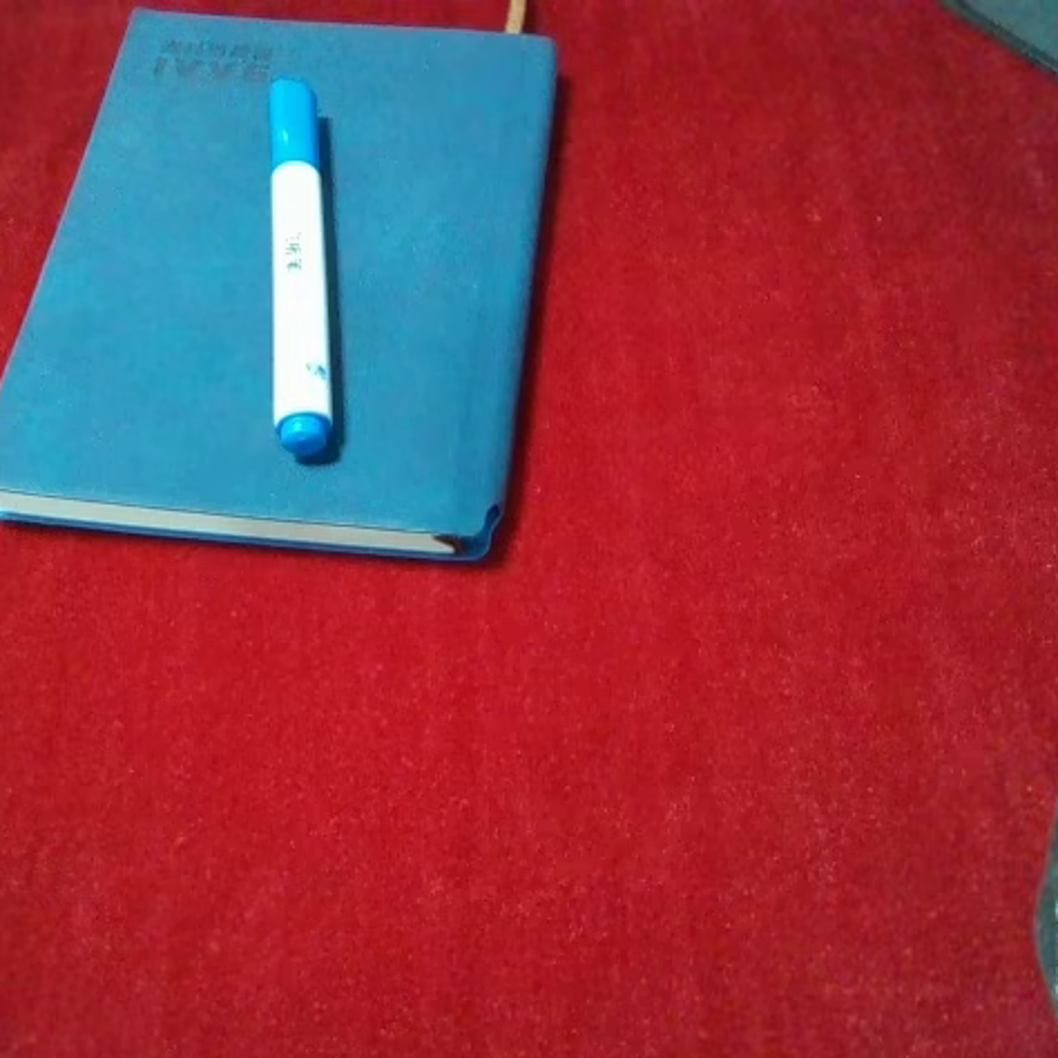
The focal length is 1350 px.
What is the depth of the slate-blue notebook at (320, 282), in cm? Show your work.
Actual size ≈ 15.1 cm
Edge pixels: (48, 256), (528, 302)
Size in pixels = √((528 − 48)² + (302 − 256)²) = 482 px
Depth = focal length × actual size / size in pixels = 1350 × 15.1 / 482 = 42.3 cm
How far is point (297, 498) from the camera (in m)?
0.38
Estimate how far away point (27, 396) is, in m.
0.40
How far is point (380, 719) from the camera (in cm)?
35.8
